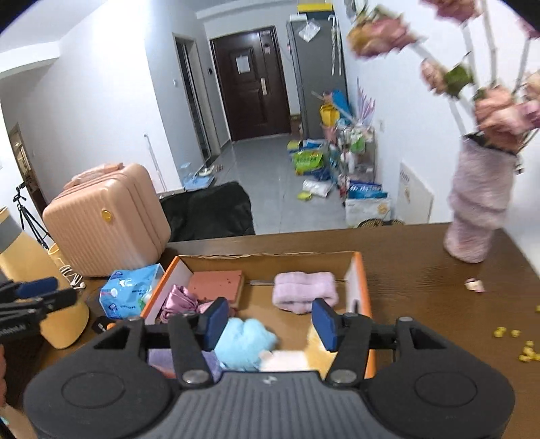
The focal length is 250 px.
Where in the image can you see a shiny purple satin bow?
(180, 297)

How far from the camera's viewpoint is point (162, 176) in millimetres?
2655

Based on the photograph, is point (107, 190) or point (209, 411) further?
point (107, 190)

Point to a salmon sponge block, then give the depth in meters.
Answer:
[216,285], 0.430 meters

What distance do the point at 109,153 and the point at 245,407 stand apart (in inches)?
130.99

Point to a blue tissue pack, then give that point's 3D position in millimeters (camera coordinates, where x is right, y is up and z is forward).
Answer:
(130,292), at (-268, -92, 416)

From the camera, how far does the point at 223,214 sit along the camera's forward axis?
1.197 m

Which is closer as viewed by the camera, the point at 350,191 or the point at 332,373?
the point at 332,373

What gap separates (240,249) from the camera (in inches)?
22.08

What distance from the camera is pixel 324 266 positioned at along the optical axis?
0.416 meters

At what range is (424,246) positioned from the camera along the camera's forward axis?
46.5 cm

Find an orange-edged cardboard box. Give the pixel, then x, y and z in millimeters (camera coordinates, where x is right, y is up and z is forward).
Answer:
(357, 270), at (129, -40, 360)

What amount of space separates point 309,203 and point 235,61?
10.914 feet

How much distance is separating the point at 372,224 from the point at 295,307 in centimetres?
108.2

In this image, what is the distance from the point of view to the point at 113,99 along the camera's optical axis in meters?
2.057

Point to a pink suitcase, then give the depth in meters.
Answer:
(108, 216), 0.419 meters

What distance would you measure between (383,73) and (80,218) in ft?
5.532

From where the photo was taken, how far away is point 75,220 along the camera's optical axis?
42.9 cm

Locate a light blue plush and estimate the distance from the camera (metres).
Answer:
(244, 342), 0.324 metres

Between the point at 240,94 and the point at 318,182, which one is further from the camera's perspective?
the point at 240,94

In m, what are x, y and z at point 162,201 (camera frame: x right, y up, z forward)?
(-0.550, 0.214, 1.173)

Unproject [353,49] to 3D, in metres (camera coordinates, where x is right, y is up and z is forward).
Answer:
(0.083, 0.197, 0.188)

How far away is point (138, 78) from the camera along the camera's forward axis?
1.945m
